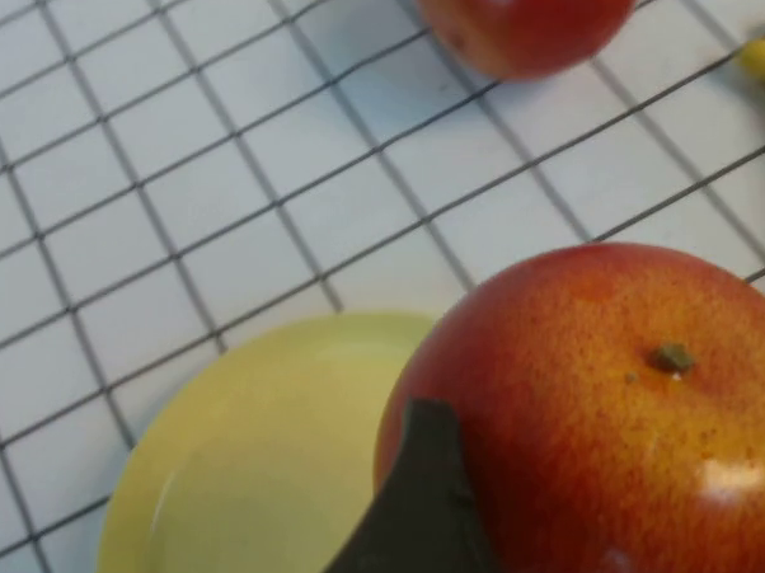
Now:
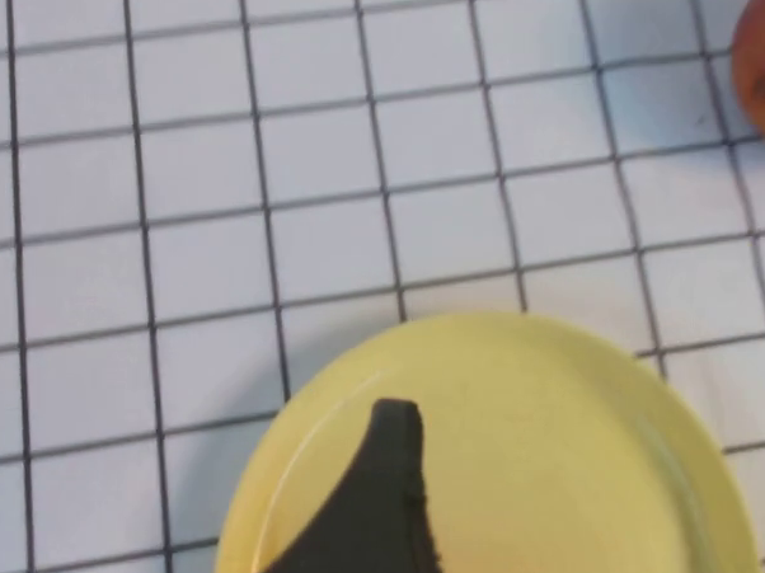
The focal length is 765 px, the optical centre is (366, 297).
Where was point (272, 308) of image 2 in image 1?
[101, 392]
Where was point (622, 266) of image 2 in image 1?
[415, 237]
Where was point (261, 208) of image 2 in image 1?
[66, 311]
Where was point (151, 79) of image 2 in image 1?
out of view
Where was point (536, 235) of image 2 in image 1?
[329, 237]
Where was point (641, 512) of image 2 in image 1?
hidden
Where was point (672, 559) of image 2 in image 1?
hidden
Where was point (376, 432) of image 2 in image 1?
on the gripper
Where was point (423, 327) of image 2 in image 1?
[228, 364]
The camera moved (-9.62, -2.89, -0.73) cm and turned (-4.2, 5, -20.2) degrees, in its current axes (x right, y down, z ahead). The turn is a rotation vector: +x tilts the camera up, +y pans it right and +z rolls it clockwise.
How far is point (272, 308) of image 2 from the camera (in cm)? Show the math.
Match in image 1: (101, 392)
Lens distortion: small
With the camera's turn undone = (101, 392) rotated by (4.2, -5, 20.2) degrees = (18, 227)
Shift in x = 18 - 272 = -254 px
Pixels from centre = 18 - 366 = -348 px
Depth = (focal length × move right - pixels from centre × move ahead) / shift = (765 × (-9.62) - (-348) × (-0.73)) / (-254) = (-7359.3 - 254.04) / (-254) = -7613.34 / (-254) = 30.0 cm
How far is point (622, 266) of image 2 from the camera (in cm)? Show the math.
Match in image 1: (415, 237)
Lens distortion: small
With the camera's turn undone = (415, 237) rotated by (4.2, -5, 20.2) degrees = (377, 191)
Shift in x = 377 - 622 = -245 px
Pixels from centre = 377 - 366 = 11 px
Depth = (focal length × move right - pixels from centre × move ahead) / shift = (765 × (-9.62) - 11 × (-0.73)) / (-245) = (-7359.3 - (-8.03)) / (-245) = -7351.27 / (-245) = 30.0 cm
